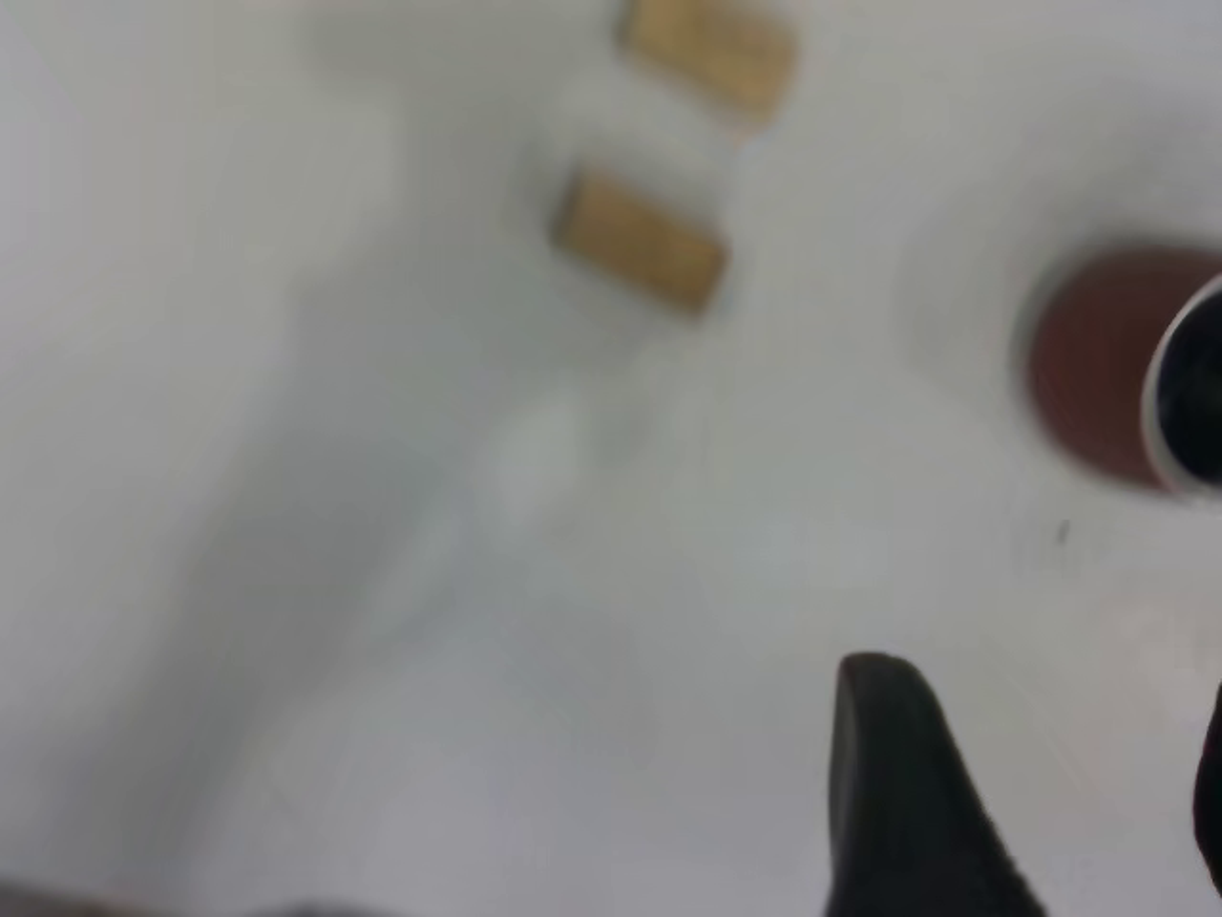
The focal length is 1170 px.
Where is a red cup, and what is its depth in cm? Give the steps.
Position in the image: (1104, 329)
Endpoints: (1122, 478), (1127, 251)
Size in the image = sqrt((1127 - 1122)^2 + (478 - 251)^2) = 227 px
Physical size: about 10.0 cm
Depth = focal length * physical size / size in the image = 1170 * 10.0 / 227 = 51.5 cm
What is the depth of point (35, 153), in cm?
45.6
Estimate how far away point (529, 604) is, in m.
0.510
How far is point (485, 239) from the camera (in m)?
0.484
